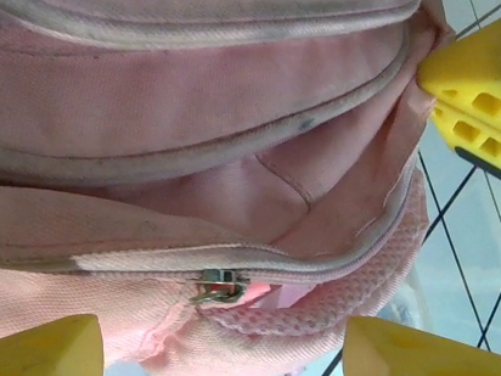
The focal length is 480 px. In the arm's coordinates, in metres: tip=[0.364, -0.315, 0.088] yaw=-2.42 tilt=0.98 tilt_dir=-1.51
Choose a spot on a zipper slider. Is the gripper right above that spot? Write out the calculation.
Zipper slider: at (219, 290)
Spot straight below the gripper: (138, 330)
Gap right in the image ≈ 0.012 m
Gap up in the image ≈ 0.009 m
Image right, in the arm's axes = (cos(yaw), sin(yaw)) = (cos(-2.42), sin(-2.42)) = (-0.751, -0.661)
Image up, in the arm's axes = (-sin(yaw), cos(yaw)) = (0.661, -0.751)
Move = gap right × image right + gap up × image up = 0.012 × (-0.751, -0.661) + 0.009 × (0.661, -0.751) = (-0.003, -0.015) m
New position = tip + move = (0.364, -0.315) + (-0.003, -0.015) = (0.361, -0.330) m
Length of the move = √((-0.003)² + (-0.015)²) = 0.015 m
Lined up (within 0.02 m)? 0.015 < 0.02, so yes
